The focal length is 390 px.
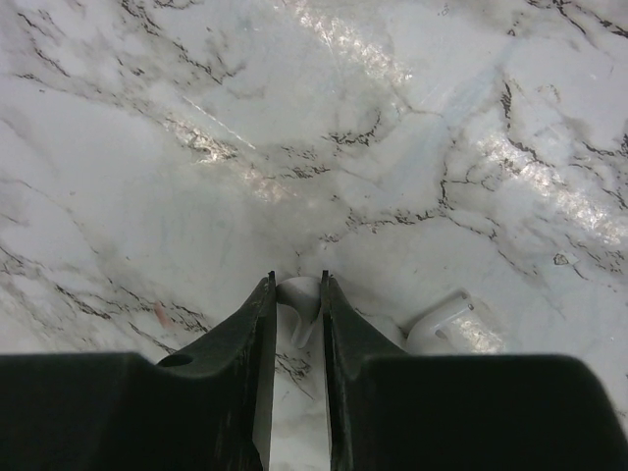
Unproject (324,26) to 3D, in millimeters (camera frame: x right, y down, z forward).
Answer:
(3, -71, 129)

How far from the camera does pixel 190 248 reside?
0.528 ft

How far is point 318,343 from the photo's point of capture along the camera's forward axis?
86 mm

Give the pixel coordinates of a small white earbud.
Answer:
(301,296)

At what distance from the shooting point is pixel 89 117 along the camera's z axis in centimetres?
15.5

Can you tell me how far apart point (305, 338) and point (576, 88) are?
0.113m

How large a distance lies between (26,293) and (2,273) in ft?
0.050

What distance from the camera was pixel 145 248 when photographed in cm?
16.5

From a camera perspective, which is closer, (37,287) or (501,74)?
(501,74)

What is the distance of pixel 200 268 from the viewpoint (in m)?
0.162

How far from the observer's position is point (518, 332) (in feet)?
0.466

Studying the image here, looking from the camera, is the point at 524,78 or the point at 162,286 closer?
the point at 524,78

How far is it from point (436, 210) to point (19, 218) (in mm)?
183

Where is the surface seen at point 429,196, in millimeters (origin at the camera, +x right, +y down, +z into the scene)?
(40, -14, 136)

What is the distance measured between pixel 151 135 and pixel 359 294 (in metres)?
0.103

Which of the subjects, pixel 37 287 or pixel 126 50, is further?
pixel 37 287

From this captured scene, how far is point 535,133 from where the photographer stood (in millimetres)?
124

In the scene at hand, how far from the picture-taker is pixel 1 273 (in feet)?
0.610
